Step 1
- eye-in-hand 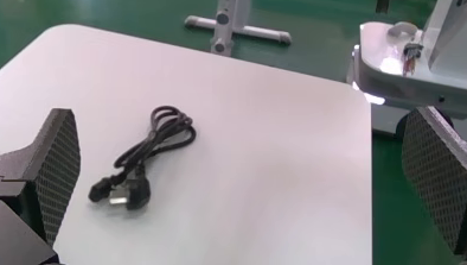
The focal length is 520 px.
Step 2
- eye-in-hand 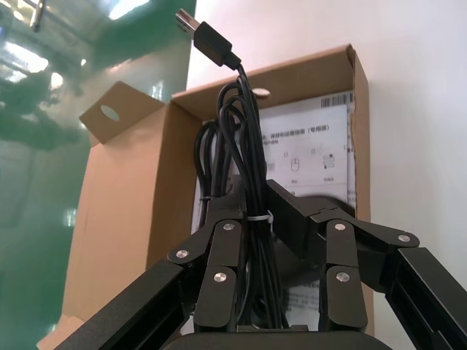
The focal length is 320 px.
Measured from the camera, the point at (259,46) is 35.5 cm away.
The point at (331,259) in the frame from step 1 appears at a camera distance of 61.2 cm.
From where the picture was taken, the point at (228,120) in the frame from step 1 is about 79.2 cm away.
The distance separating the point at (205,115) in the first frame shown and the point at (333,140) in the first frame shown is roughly 19.6 cm.
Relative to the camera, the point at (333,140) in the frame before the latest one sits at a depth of 78.5 cm.
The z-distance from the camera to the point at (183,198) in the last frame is 32.9 cm.
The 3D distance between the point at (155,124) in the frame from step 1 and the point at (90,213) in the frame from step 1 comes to 17.9 cm.
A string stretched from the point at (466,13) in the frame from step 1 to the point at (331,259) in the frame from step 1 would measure 143.9 cm.
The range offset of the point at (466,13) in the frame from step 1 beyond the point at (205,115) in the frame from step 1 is 96.3 cm.
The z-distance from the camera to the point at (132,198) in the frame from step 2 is 33.2 cm.
